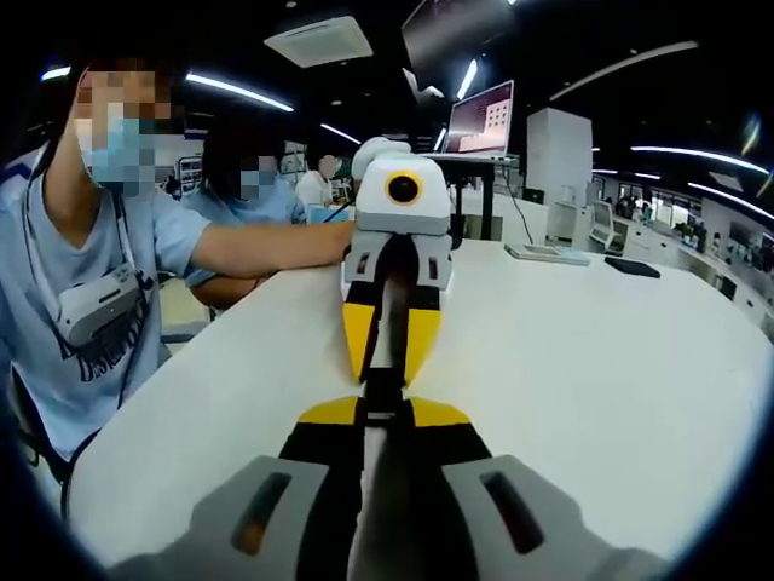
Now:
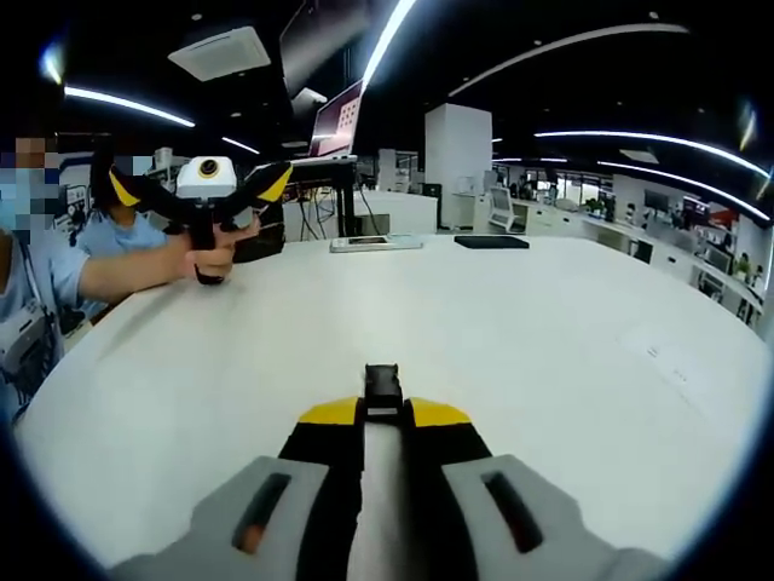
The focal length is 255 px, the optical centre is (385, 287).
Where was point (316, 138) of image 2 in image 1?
[453, 134]
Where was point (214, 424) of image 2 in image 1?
[556, 445]
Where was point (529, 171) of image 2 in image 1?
[623, 185]
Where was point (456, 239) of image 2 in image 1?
[607, 260]
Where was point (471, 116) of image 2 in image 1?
[571, 123]
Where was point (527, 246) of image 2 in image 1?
[659, 276]
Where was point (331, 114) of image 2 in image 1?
[468, 111]
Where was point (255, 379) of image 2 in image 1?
[562, 392]
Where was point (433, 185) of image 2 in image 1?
[535, 191]
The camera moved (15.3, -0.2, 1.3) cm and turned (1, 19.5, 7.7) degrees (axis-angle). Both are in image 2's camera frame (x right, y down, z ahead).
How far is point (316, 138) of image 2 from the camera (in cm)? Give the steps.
Match in image 1: (453, 134)
Lens distortion: too large to triangulate
Depth ≈ 78.9 cm
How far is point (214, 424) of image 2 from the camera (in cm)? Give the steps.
Match in image 1: (556, 445)
Lens distortion: too large to triangulate
Depth ≈ 9.9 cm
